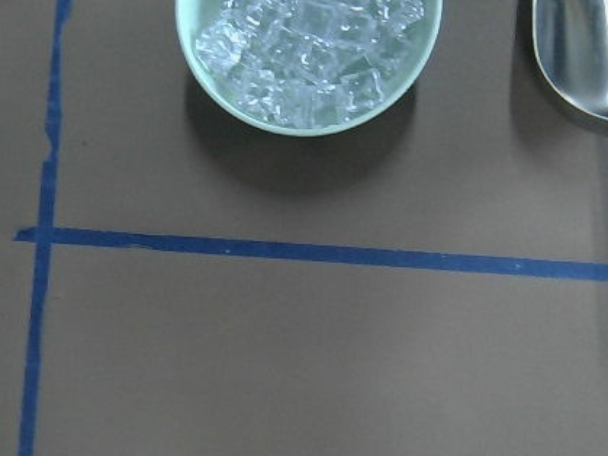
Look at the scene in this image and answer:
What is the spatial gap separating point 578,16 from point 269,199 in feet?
0.639

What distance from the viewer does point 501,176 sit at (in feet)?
1.279

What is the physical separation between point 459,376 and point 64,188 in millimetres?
261

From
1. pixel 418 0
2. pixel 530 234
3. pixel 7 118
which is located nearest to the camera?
pixel 418 0

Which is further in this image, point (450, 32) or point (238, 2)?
point (450, 32)

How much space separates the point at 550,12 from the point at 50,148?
0.971ft

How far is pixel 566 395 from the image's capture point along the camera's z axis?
379mm

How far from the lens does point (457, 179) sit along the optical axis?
0.392 meters

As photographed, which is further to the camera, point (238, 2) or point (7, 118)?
point (7, 118)

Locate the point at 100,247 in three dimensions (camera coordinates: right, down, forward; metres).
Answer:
(-0.122, 0.012, 0.405)

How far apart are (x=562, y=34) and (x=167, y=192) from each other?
9.30 inches

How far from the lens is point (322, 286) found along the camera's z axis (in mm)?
393

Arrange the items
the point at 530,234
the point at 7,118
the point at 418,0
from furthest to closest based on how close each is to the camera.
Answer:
the point at 7,118, the point at 530,234, the point at 418,0

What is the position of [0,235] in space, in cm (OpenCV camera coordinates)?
(-18.5, 0.5, 41.0)

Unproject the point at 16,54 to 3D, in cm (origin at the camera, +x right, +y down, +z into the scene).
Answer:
(-17.5, -10.5, 41.6)

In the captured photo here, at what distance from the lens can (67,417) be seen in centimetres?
39.9

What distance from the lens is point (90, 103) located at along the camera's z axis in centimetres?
41.1

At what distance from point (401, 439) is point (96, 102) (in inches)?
10.65

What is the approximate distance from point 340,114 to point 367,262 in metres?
0.089

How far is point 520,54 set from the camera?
39.4 centimetres

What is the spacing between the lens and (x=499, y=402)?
0.382 m

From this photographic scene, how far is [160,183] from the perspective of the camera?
0.404 m
